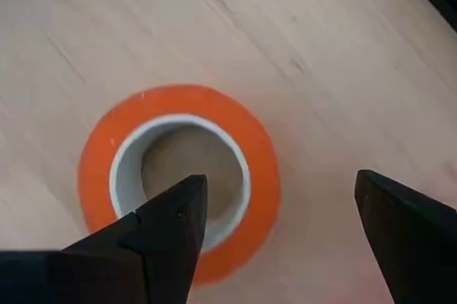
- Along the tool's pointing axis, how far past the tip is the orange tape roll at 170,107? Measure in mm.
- 8 mm
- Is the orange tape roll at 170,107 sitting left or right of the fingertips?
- left
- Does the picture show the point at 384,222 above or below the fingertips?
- below
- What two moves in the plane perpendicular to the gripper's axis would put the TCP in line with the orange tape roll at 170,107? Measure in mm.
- 37 mm to the left, then 24 mm up
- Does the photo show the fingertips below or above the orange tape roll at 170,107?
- below
